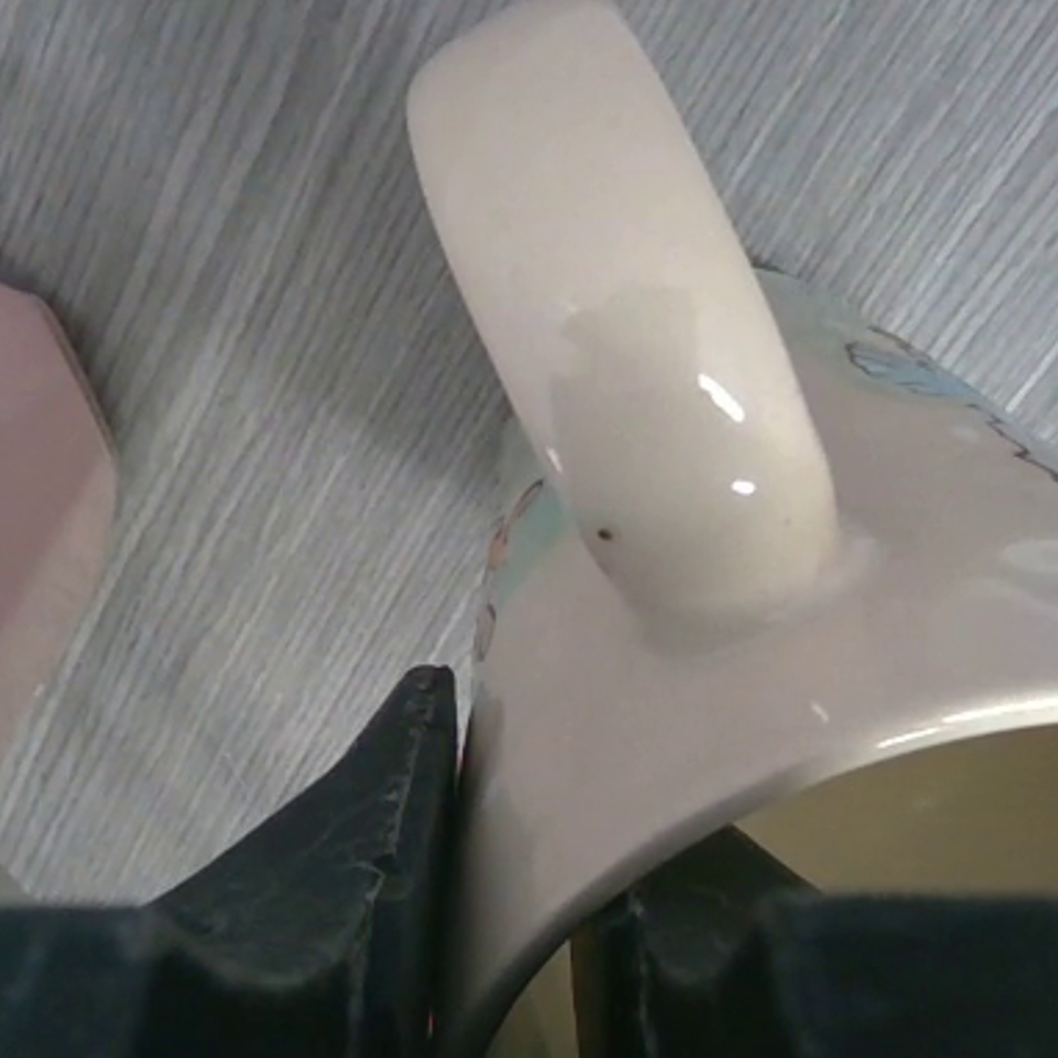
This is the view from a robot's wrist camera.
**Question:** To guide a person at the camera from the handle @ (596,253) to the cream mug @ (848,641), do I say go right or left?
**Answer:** right

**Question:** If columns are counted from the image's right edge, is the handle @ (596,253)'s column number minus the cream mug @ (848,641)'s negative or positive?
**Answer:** positive

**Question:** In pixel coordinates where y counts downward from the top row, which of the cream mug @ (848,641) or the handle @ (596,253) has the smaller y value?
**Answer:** the handle

